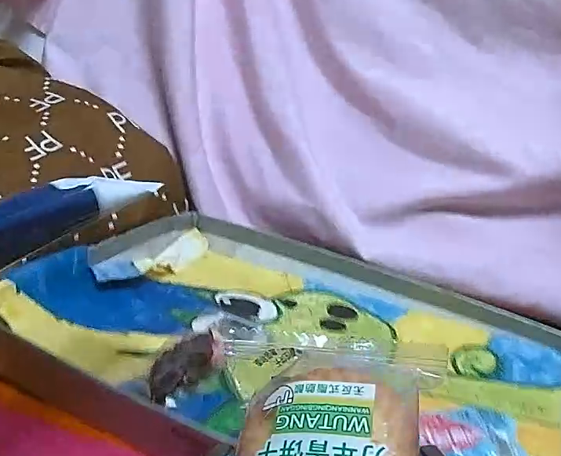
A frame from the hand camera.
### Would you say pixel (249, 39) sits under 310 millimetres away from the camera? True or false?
false

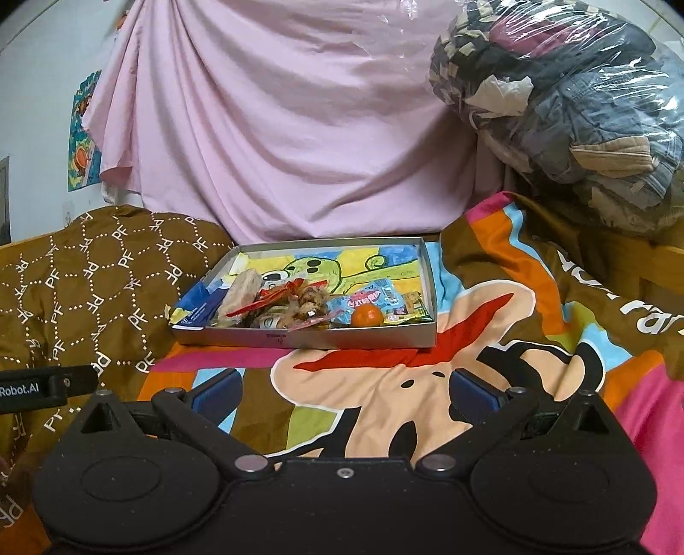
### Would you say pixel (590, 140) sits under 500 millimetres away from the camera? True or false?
true

